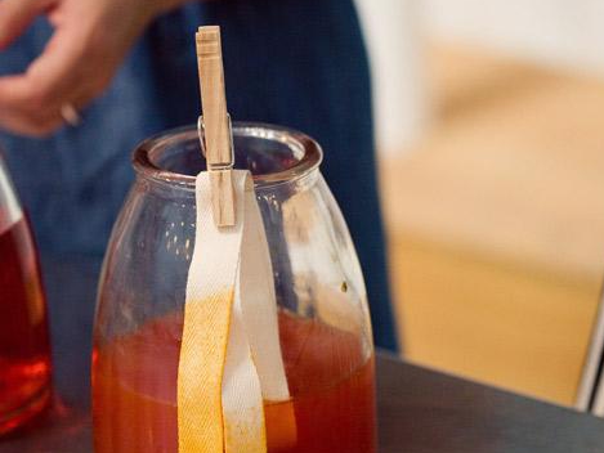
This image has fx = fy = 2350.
Operator: Looking at the wooden clothespin, how wide is it? Tell me briefly.
Robot: The width of the wooden clothespin is 1.1 centimetres.
Operator: Give me the longest visible dimension of the wooden clothespin. Tell me briefly.
Robot: At its longest, the wooden clothespin measures roughly 7.2 centimetres.
Operator: In this picture, how far from the camera is the yellow dip-dyed ribbon at [227, 372]? Answer in a sentence.
Robot: The yellow dip-dyed ribbon at [227, 372] sits 84.9 centimetres from the camera.
Operator: Straight-line distance, the glass jar at [302, 324] to the yellow dip-dyed ribbon at [227, 372]? Answer in a sentence.
Robot: Measured in 3D, the distance from the glass jar at [302, 324] to the yellow dip-dyed ribbon at [227, 372] is 4.8 centimetres.
Operator: Please report the distance between the lens and the wooden clothespin. Tell me briefly.
Robot: The depth at the wooden clothespin is 83.8 centimetres.
